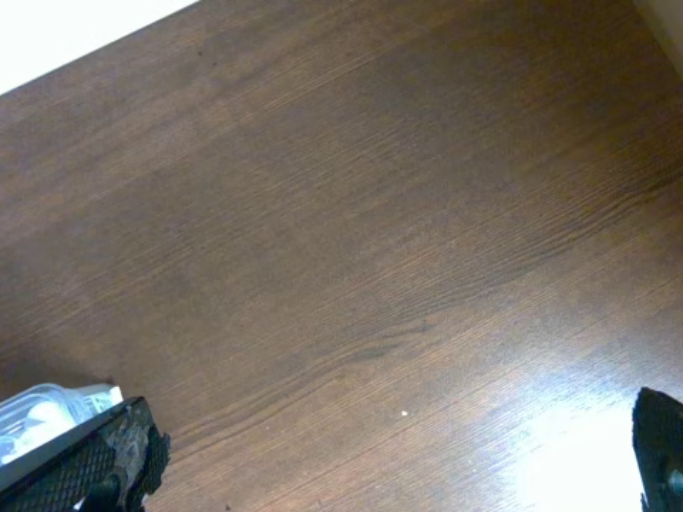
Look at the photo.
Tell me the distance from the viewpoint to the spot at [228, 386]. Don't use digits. forty-five centimetres
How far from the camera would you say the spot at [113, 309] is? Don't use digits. forty-seven centimetres
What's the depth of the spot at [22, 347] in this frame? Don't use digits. forty-seven centimetres
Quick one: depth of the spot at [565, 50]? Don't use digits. forty-eight centimetres
